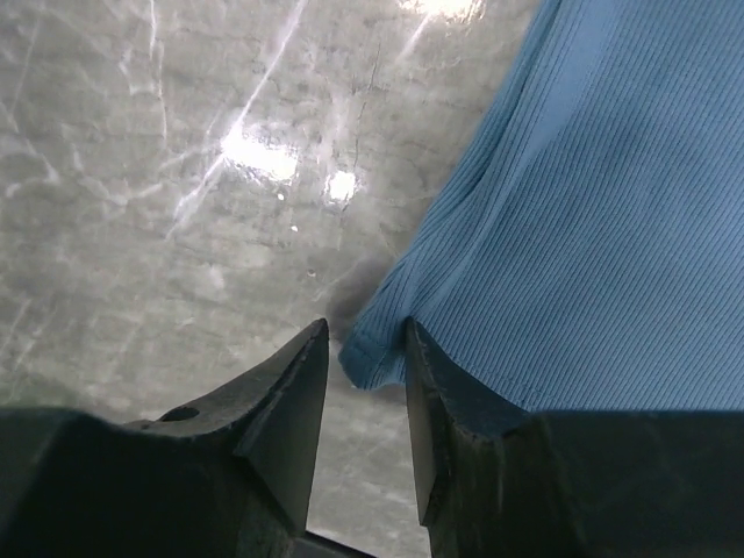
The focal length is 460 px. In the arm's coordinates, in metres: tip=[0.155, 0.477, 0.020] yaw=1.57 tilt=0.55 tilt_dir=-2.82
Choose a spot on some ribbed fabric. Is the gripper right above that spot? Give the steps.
Ribbed fabric: at (572, 266)
Where the gripper would land: (365, 333)
Error right in the image ~ 0.061 m
Error up in the image ~ 0.026 m
Image right, in the arm's axes = (cos(yaw), sin(yaw)) = (cos(1.57), sin(1.57)) = (0.001, 1.000)
Image up, in the arm's axes = (-sin(yaw), cos(yaw)) = (-1.000, 0.001)
Move = error right * image right + error up * image up = 0.061 * (0.001, 1.000) + 0.026 * (-1.000, 0.001) = (-0.026, 0.061) m
Target = tip + move = (0.155, 0.477) + (-0.026, 0.061) = (0.129, 0.538) m
Length of the move = sqrt((-0.026)**2 + 0.061**2) = 0.066 m
Lined up (within 0.02 m)? 0.066 >= 0.02, so no
